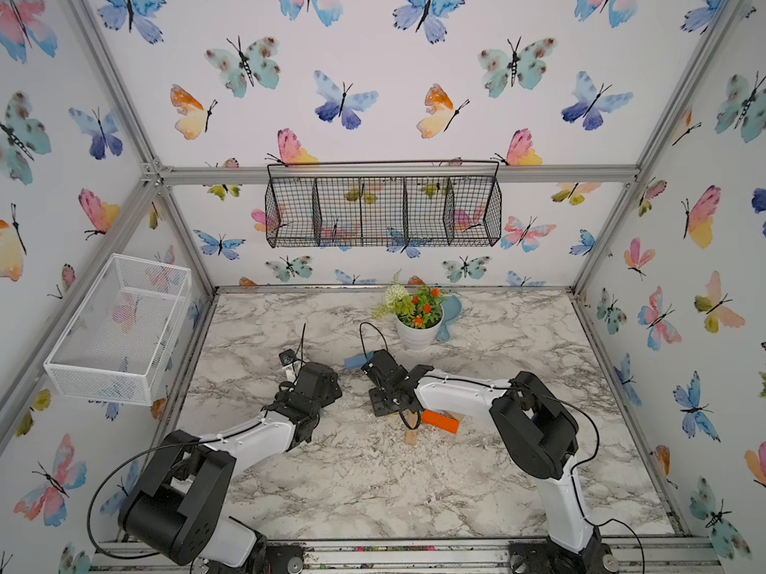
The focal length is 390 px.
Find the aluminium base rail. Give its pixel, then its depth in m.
(350, 561), 0.764 m
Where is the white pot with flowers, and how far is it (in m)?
(420, 312), 0.991 m
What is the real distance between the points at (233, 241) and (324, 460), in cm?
68.2
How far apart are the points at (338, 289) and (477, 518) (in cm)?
77.8
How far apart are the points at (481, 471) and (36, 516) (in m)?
0.837
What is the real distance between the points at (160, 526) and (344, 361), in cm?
66.0
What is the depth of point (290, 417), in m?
0.651
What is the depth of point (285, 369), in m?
0.820
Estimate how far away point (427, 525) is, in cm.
80.8
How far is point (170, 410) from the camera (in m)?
1.025
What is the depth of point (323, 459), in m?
0.896
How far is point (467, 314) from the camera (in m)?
1.176
